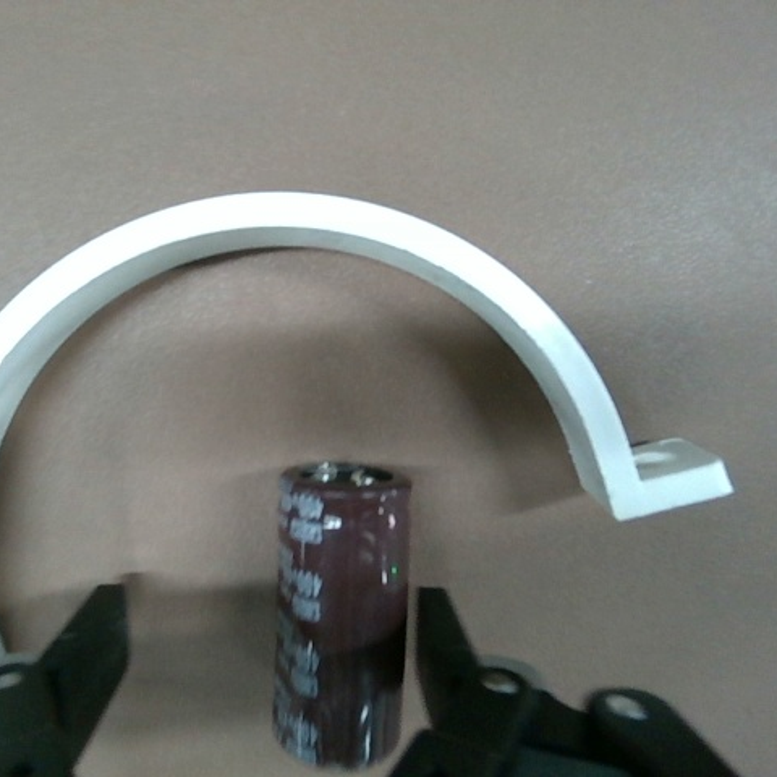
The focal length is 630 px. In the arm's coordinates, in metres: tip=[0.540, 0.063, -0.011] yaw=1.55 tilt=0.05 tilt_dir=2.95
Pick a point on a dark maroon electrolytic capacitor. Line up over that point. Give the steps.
Dark maroon electrolytic capacitor: pixel (342, 609)
Spot straight below the gripper: (270, 632)
Gap right in the image ≈ 0.017 m
Gap up in the image ≈ 0.020 m
Image right, in the arm's axes = (cos(yaw), sin(yaw)) = (cos(1.55), sin(1.55)) = (0.021, 1.000)
Image up, in the arm's axes = (-sin(yaw), cos(yaw)) = (-1.000, 0.021)
Move = gap right × image right + gap up × image up = 0.017 × (0.021, 1.000) + 0.020 × (-1.000, 0.021) = (-0.020, 0.017) m
Goal = tip + move = (0.540, 0.063) + (-0.020, 0.017) = (0.520, 0.080) m
Length of the move = √((-0.020)² + 0.017²) = 0.026 m
Lined up to begin with (within 0.02 m)? 0.026 ≥ 0.02, so no
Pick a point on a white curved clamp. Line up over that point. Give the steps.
White curved clamp: pixel (271, 229)
Spot straight below the gripper: (270, 632)
Gap right in the image ≈ 0.004 m
Gap up in the image ≈ 0.098 m
Image right, in the arm's axes = (cos(yaw), sin(yaw)) = (cos(1.55), sin(1.55)) = (0.021, 1.000)
Image up, in the arm's axes = (-sin(yaw), cos(yaw)) = (-1.000, 0.021)
Move = gap right × image right + gap up × image up = 0.004 × (0.021, 1.000) + 0.098 × (-1.000, 0.021) = (-0.098, 0.006) m
Goal = tip + move = (0.540, 0.063) + (-0.098, 0.006) = (0.442, 0.069) m
Length of the move = √((-0.098)² + 0.006²) = 0.098 m
Lined up to begin with (within 0.02 m)? 0.098 ≥ 0.02, so no
